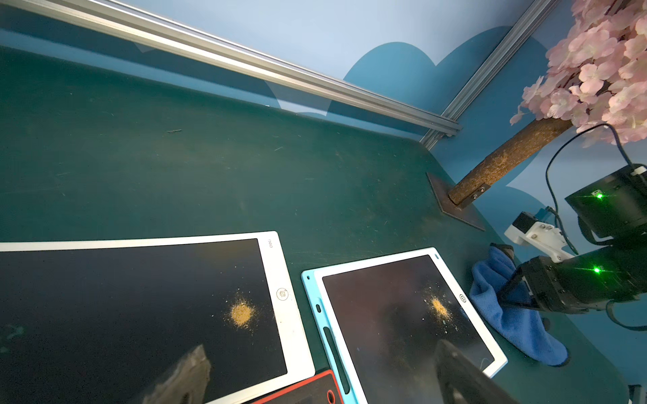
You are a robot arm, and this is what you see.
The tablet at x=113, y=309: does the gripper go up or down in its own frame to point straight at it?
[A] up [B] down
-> B
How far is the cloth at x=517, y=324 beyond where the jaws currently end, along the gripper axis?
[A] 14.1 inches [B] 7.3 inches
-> B
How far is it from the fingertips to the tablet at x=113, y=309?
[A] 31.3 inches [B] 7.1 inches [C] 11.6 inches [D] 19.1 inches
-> B
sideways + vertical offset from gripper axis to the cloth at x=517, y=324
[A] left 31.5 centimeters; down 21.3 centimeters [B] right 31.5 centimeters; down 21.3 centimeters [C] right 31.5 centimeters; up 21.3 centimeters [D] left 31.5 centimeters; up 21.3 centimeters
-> B
